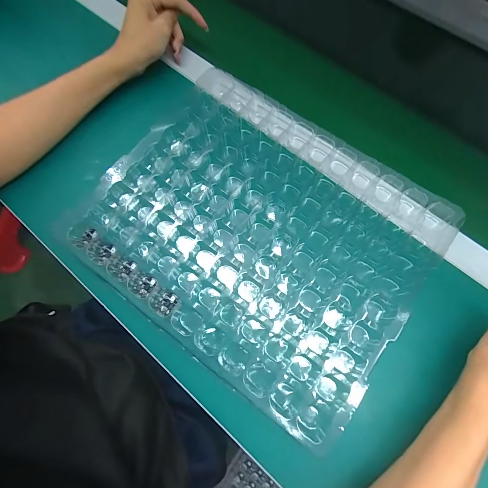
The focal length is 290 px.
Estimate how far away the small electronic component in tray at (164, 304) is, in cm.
31.7
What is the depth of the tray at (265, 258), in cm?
33.9
